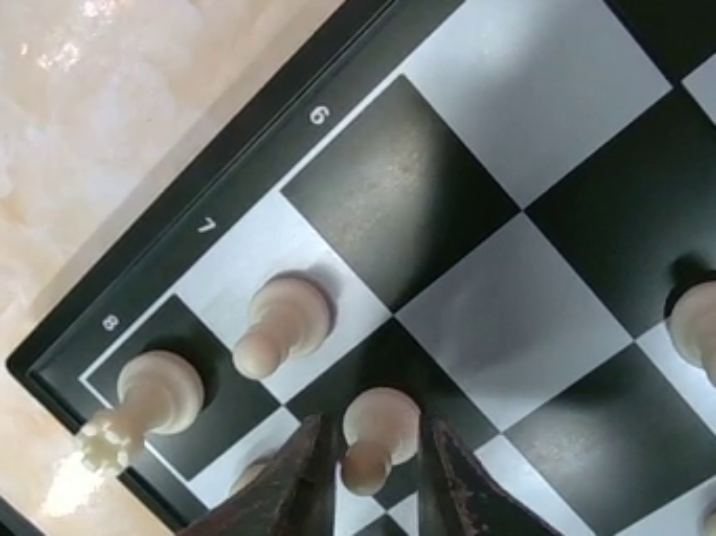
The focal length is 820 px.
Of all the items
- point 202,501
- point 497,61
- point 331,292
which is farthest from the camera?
point 202,501

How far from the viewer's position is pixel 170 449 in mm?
178

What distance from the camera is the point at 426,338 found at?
156 millimetres

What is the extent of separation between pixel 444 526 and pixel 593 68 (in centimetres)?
7.9

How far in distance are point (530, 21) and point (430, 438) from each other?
0.069 m

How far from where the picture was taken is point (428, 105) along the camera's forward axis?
143 millimetres

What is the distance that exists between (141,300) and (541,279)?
0.263ft

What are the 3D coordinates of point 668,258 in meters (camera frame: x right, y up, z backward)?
(0.054, 0.002, -0.140)

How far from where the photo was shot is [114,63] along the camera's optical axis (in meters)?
0.171

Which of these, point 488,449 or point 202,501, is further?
point 202,501

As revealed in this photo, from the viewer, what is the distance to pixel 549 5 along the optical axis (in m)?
0.133

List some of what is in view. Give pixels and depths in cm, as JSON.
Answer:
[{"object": "white pawn", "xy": [382, 426], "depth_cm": 15.6}]

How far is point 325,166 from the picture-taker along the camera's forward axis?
15.0 cm

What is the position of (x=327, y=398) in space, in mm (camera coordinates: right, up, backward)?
(-6, -27, -165)

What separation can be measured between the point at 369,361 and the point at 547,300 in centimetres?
3.7

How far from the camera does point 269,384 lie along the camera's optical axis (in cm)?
16.8

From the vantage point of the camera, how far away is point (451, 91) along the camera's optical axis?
141mm

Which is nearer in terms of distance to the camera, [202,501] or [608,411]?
[608,411]
